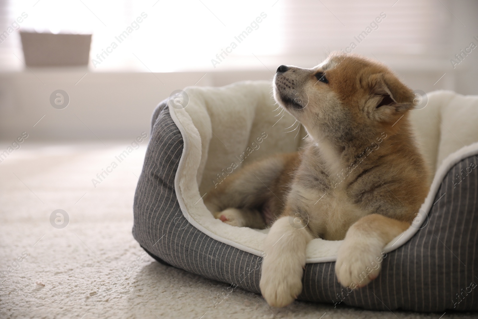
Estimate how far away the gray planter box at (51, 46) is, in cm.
250.8
